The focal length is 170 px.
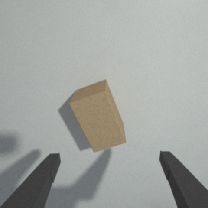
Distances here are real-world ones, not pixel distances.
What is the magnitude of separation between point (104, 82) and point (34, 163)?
0.21m

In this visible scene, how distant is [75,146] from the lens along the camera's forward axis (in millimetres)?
314

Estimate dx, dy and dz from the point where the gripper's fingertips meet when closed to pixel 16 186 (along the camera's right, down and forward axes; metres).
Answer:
(-0.182, 0.111, 0.178)

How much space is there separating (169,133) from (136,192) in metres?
0.15

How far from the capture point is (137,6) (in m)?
0.22

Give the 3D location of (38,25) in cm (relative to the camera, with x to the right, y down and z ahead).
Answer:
(-8.8, -10.5, 23.7)

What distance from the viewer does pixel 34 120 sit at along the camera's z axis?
295mm

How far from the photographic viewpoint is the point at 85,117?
0.747ft

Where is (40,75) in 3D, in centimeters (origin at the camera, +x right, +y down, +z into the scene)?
(-9.5, -4.3, 26.4)

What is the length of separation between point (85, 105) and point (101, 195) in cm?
23.9

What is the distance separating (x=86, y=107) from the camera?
22.1 cm

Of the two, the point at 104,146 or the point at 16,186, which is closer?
the point at 104,146

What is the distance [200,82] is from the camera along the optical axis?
0.856ft

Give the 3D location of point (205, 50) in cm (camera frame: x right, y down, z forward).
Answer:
(14.8, -7.7, 24.2)

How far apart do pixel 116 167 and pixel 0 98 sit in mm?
234

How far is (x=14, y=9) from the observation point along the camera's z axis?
23.0cm

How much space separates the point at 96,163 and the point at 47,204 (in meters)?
0.16

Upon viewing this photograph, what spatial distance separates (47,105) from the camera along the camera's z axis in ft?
0.93

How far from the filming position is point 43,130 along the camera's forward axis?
30.2 cm

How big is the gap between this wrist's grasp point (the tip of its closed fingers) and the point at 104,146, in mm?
67

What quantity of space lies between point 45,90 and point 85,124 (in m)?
0.09
